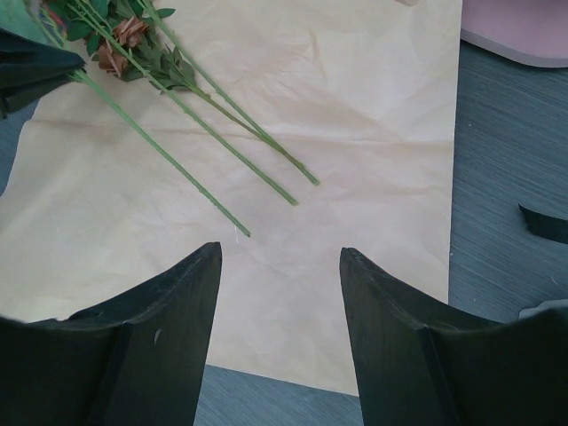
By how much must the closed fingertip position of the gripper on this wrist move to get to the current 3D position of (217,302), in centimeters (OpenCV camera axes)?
(-6.9, 7.8, 22.2)

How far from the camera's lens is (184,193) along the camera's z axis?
0.416 metres

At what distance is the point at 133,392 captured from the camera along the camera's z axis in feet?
0.222

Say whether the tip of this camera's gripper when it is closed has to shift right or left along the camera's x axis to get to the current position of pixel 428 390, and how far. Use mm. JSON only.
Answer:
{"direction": "right", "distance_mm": 29}

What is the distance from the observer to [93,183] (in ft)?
1.441

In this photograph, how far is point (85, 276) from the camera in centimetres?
40.2

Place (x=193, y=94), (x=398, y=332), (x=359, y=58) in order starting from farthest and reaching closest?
(x=193, y=94)
(x=359, y=58)
(x=398, y=332)

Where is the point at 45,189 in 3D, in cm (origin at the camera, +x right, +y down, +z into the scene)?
(-31.2, -3.0, 44.8)

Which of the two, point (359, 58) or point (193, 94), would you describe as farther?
point (193, 94)

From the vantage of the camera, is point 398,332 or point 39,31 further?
point 39,31

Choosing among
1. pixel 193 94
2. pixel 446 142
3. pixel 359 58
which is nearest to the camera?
pixel 446 142

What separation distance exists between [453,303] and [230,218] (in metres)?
0.249

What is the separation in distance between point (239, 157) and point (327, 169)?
10.7 centimetres

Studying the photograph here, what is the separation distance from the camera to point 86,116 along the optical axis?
1.554 feet

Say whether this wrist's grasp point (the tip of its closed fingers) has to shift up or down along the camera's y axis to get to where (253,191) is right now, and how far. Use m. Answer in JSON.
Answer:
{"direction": "up", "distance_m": 0.043}

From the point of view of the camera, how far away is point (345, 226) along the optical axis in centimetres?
37.6

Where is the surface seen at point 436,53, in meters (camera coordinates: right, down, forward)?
(0.166, -0.174, 0.378)

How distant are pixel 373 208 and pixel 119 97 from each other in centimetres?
37.2

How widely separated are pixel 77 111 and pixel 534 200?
57.5 cm

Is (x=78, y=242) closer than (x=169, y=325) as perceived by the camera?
No

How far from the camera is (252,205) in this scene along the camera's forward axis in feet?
1.308

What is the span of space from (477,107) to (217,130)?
30.8 centimetres

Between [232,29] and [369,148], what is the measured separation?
0.858 ft

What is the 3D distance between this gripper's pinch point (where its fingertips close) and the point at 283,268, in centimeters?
22.7

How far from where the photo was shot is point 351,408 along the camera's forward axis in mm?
324

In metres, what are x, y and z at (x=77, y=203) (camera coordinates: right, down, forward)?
(-0.261, -0.011, 0.434)

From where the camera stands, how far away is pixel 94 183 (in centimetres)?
43.9
